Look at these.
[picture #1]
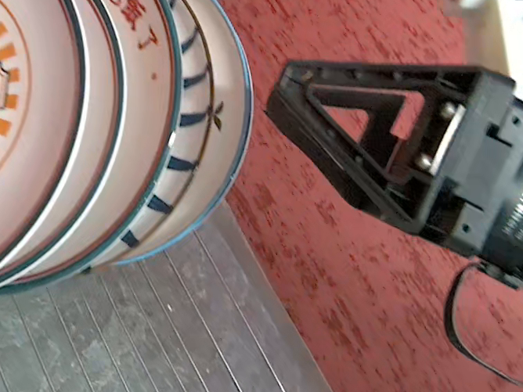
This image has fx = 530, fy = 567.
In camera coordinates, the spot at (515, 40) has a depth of 0.245 m.
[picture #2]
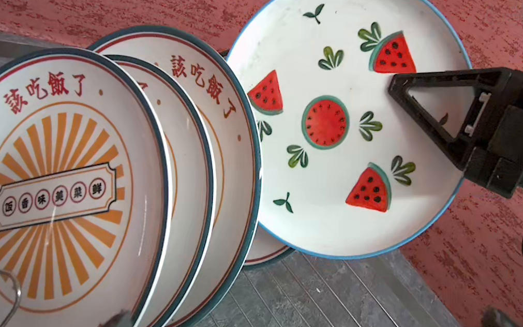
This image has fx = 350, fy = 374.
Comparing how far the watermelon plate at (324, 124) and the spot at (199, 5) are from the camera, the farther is the spot at (199, 5).
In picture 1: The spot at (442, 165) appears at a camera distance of 0.217 m.
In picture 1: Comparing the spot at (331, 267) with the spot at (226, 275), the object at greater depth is the spot at (331, 267).
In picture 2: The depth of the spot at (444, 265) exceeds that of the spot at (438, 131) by 0.452 m.
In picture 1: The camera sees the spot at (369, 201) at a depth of 0.251 m.
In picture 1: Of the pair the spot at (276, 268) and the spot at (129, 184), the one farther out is the spot at (276, 268).
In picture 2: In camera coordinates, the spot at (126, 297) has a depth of 0.194 m.
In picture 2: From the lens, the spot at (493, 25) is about 0.585 m away.
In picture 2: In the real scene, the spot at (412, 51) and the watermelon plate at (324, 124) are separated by 0.085 m, point to point.
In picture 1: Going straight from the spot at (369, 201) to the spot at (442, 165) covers 0.043 m.
